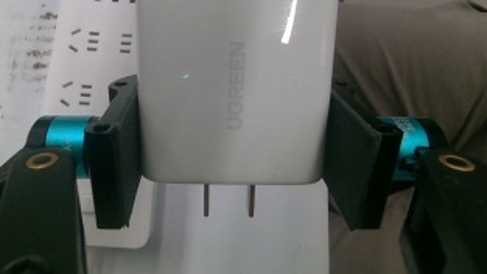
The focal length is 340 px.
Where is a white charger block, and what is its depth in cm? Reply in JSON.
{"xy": [237, 31], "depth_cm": 8.4}
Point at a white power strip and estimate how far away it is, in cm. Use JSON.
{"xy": [95, 42], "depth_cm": 25.6}
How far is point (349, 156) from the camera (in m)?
0.081
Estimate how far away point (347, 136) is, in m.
0.082
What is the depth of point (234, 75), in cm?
8.7
